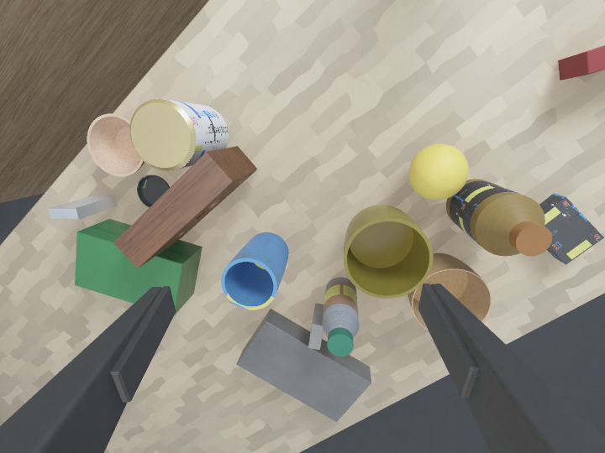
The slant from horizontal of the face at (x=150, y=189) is 0°.
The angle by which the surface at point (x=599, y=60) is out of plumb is 90°.
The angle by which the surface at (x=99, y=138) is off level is 70°.
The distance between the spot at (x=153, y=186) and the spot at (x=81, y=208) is 9.3 centimetres.
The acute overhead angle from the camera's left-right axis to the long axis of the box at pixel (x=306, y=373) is 31°.
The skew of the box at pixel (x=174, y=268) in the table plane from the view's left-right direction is 15°.
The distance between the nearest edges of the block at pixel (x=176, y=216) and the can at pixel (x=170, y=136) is 0.6 centimetres.
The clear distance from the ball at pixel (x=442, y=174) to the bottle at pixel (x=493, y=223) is 0.8 centimetres.
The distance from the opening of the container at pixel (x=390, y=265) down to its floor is 7.5 centimetres.
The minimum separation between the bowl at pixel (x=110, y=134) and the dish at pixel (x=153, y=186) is 1.5 centimetres.
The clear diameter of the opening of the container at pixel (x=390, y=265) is 9.6 centimetres.
